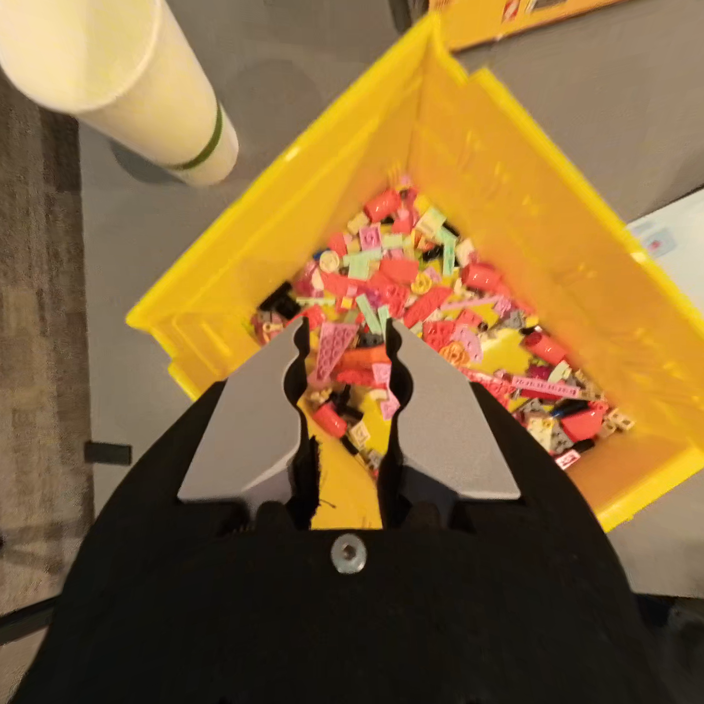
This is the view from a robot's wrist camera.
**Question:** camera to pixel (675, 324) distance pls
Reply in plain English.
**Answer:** About 14.0 cm from the camera.

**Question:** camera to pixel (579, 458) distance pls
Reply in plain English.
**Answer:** About 22.9 cm from the camera.

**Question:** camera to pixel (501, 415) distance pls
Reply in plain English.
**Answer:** About 8.3 cm from the camera.

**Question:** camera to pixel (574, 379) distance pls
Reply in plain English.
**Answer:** About 22.8 cm from the camera.

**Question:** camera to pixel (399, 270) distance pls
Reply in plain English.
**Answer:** About 22.5 cm from the camera.

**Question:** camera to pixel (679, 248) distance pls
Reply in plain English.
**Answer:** About 22.0 cm from the camera.

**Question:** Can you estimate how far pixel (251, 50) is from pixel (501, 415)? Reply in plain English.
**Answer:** approx 33.2 cm

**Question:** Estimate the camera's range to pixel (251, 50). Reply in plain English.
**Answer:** Roughly 24.1 cm from the viewpoint.

